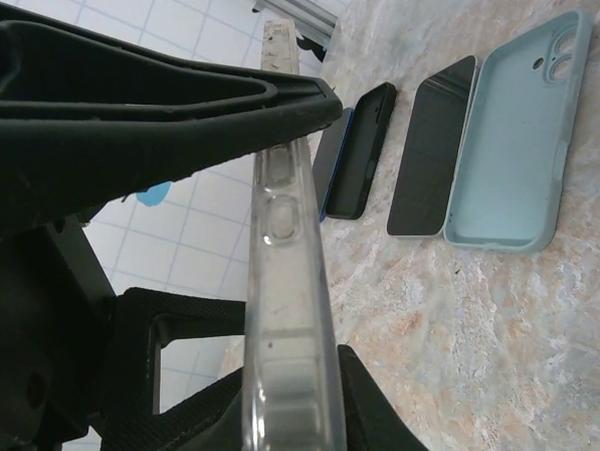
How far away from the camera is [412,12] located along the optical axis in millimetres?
434

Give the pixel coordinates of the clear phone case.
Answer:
[283, 314]

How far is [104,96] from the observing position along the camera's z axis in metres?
0.085

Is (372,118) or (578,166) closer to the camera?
(578,166)

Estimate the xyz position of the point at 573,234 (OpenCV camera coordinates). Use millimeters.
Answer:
(141, 4, 201)

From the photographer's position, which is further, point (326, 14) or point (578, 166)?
point (326, 14)

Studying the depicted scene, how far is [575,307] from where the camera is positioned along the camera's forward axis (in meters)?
0.190

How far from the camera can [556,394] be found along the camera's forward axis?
0.186 m

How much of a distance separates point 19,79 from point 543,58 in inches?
11.20

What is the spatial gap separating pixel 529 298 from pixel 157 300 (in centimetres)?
19.0

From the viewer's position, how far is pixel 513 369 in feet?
0.681

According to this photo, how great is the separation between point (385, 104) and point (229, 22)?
0.407m

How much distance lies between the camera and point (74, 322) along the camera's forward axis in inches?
4.68

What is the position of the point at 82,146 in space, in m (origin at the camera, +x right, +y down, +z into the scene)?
(-0.030, -0.011, 0.054)

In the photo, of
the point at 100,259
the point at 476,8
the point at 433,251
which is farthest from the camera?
the point at 100,259

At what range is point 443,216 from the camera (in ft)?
0.921

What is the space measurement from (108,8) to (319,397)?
0.723 metres

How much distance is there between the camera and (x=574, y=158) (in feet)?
0.698
